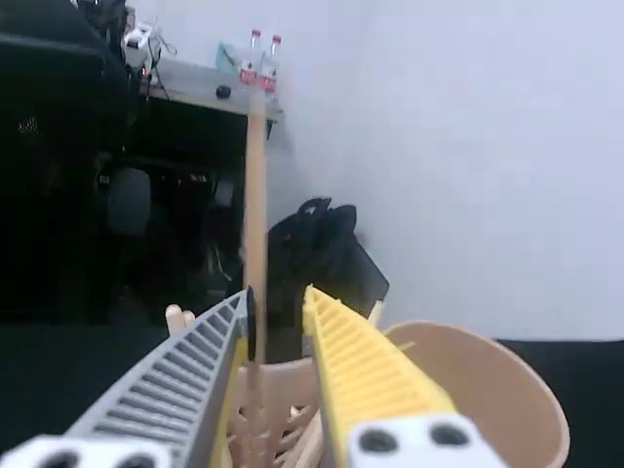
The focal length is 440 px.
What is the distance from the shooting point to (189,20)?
1333 mm

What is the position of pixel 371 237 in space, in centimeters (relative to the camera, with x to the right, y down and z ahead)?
(20.6, 2.7, 127.7)

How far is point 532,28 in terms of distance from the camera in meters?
0.77

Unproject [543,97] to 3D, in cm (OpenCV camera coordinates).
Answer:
(40.8, -22.0, 74.8)

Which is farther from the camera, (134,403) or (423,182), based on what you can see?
(423,182)

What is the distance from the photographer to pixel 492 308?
838 mm

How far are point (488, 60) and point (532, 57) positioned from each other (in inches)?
4.23

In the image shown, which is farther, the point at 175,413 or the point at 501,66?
the point at 501,66

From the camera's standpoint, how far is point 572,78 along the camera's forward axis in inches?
27.44

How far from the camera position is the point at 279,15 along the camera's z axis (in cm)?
134.1

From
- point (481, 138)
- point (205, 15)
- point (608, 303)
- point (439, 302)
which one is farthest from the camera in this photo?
point (205, 15)

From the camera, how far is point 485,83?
0.88 metres

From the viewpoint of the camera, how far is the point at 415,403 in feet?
0.28

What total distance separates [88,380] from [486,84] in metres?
0.85

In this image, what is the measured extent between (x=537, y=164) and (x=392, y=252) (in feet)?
1.58

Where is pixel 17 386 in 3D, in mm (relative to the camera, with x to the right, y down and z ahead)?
(-218, 122, 341)

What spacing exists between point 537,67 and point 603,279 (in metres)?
0.37

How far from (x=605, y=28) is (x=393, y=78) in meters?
0.60

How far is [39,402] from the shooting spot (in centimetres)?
33.5

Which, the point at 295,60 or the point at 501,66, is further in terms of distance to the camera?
the point at 295,60

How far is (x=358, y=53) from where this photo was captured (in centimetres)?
139.6

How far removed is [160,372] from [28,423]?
11.78 inches

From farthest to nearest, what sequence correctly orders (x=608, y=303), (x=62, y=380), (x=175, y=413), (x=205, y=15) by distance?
(x=205, y=15) > (x=608, y=303) > (x=62, y=380) > (x=175, y=413)
